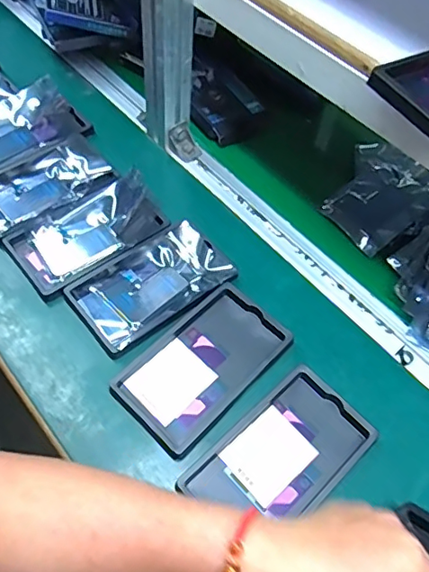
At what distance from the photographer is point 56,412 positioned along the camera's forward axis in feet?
1.538

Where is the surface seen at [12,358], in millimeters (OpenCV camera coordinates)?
(-191, 68, 495)

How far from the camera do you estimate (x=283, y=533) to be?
319 millimetres

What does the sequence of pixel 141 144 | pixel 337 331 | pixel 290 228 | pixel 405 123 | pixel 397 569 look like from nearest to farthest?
pixel 397 569, pixel 405 123, pixel 337 331, pixel 290 228, pixel 141 144

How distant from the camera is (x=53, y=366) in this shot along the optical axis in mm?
492

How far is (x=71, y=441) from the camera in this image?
18.00 inches

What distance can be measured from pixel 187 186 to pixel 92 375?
11.14 inches

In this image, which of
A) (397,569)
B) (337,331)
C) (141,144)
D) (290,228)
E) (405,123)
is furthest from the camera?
(141,144)

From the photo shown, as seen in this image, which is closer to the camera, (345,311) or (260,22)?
(260,22)

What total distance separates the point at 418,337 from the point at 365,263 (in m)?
0.105

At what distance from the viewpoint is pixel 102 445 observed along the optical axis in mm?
459

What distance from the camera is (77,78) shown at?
738 mm

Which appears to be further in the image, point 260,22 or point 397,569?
point 260,22

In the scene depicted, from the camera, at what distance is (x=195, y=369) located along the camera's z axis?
50.1 cm

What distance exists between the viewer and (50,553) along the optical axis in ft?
1.057

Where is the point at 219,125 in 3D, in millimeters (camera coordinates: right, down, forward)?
(7, -208, 670)

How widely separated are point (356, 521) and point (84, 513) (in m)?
0.169

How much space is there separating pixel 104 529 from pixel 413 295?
0.383 m

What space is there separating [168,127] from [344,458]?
42.3 cm

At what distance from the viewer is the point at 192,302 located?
0.531 meters

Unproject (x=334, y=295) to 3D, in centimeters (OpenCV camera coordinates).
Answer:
(13.1, 1.0, 57.5)

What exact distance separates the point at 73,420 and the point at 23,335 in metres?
0.101
